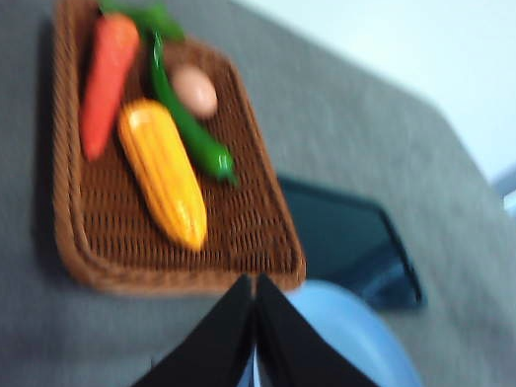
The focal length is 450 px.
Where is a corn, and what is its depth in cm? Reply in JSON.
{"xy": [163, 175], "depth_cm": 34.6}
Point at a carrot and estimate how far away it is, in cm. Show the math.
Position in the image: (110, 79)
Opposite edges: (86, 84), (124, 90)
Apparent size = √((124 - 86)² + (90 - 84)²) = 38 px
Actual size ≈ 3.2 cm
Distance = focal length · actual size / apparent size = 450 · 3.2 / 38 = 37.9 cm
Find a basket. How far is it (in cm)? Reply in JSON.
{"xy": [90, 257], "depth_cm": 25.4}
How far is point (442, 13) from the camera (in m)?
0.940
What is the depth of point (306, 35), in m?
0.904
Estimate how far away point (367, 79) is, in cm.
97.1
